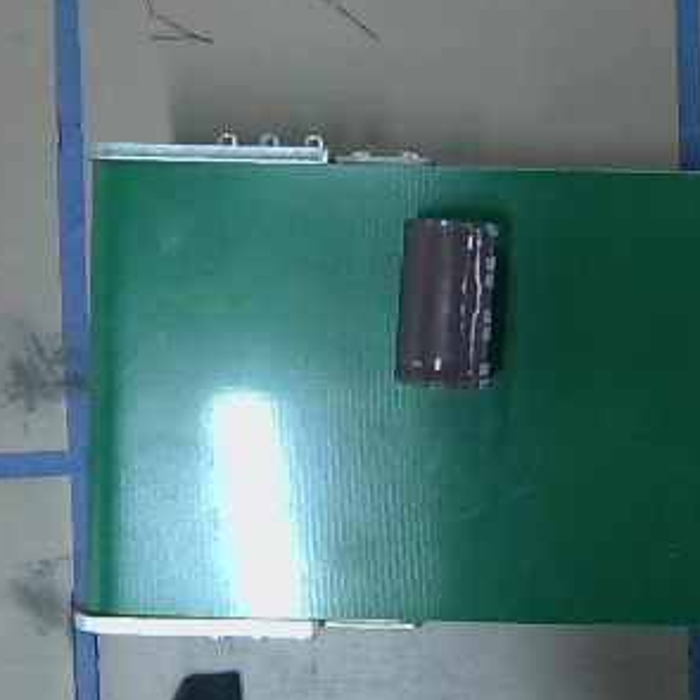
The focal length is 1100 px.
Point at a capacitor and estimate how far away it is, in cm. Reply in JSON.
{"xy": [449, 252], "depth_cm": 35.0}
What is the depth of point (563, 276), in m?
0.368
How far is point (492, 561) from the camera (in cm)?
36.6
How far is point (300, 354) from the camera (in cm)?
36.7
